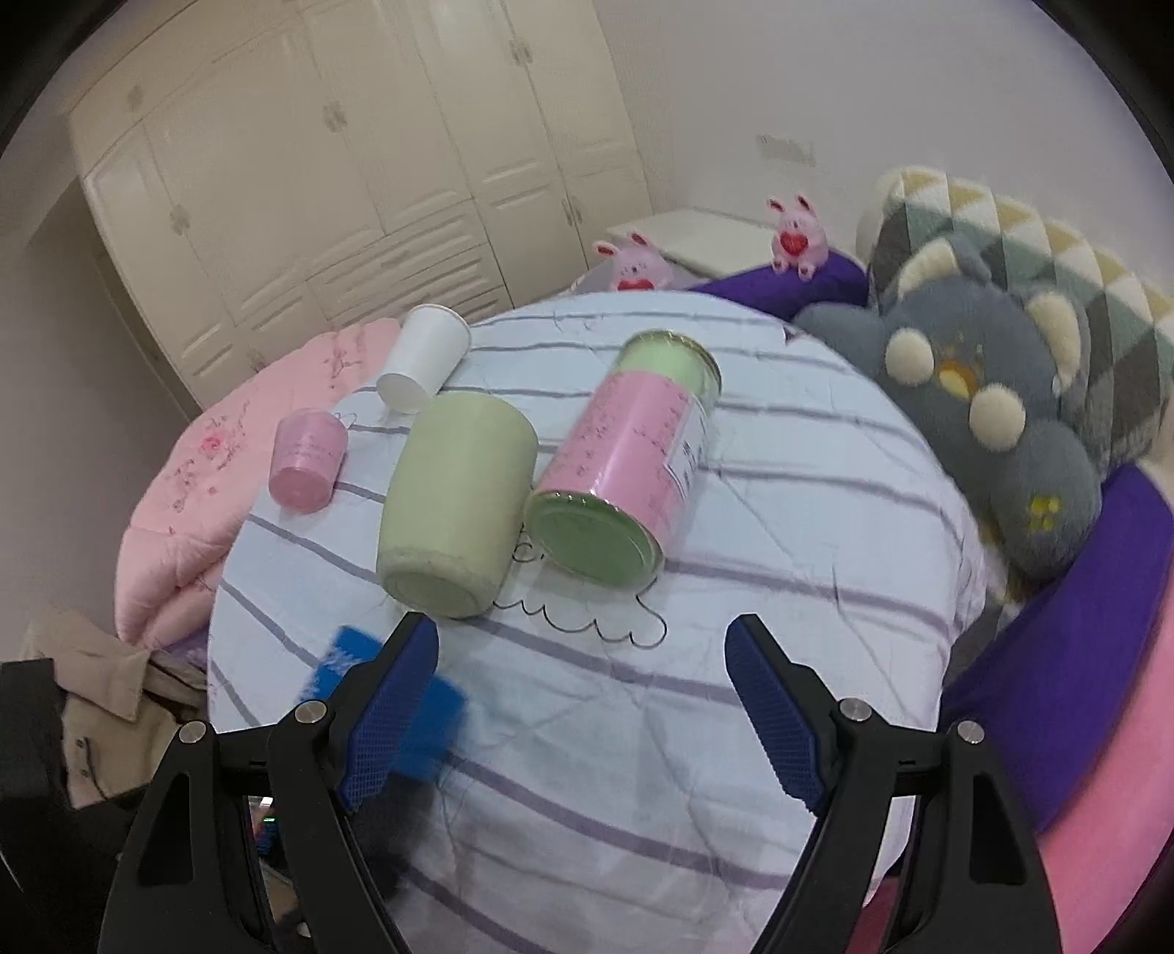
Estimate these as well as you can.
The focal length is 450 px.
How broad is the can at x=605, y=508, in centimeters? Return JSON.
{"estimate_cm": 5.9}
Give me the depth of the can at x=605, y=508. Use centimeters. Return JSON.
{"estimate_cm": 17.5}
